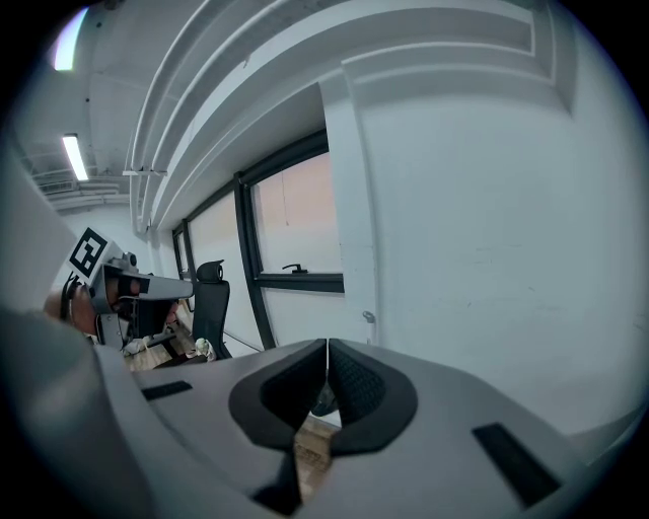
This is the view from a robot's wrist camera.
Calculate the distance from the spot at pixel (328,294) to the spot at pixel (235,330). Use cm. Round it. Leave out the unit. 154
Calculate the distance from the spot at pixel (211,238) to the spot at pixel (245,252). Use cm. Round it. Leave out the unit. 86
Calculate the distance from the spot at pixel (237,222) to the spot at pixel (412,194). Use cm. Round it. Leave out the unit. 122
Give the depth of the spot at pixel (355,174) relative to the camera. Use cm. Round it. Leave out the unit. 43
Estimate the distance between the camera and the spot at pixel (328,294). Use cm. Round it. Leave out the unit. 94
